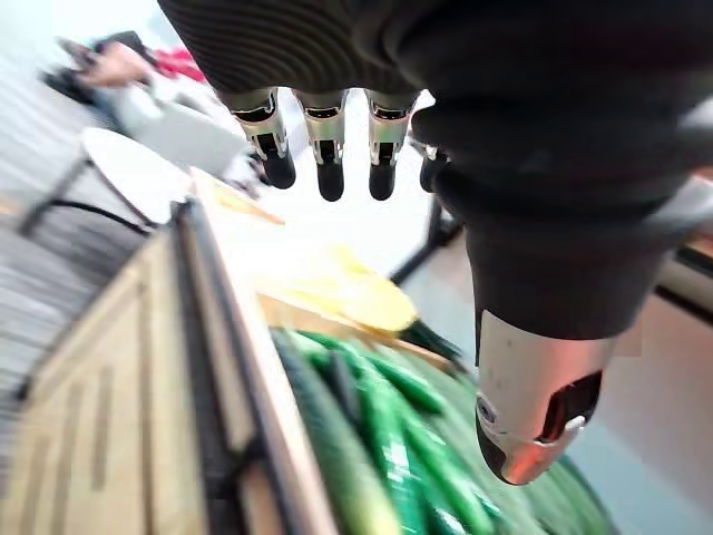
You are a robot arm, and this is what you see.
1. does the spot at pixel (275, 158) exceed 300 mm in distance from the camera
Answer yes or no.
no
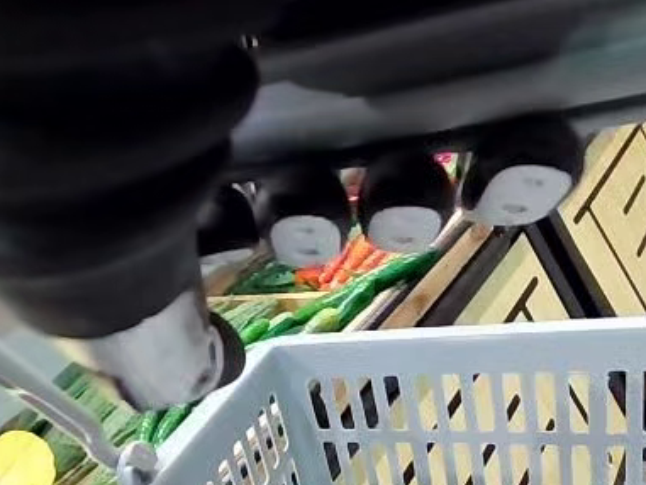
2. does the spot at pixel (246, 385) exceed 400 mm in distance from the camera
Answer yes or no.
no
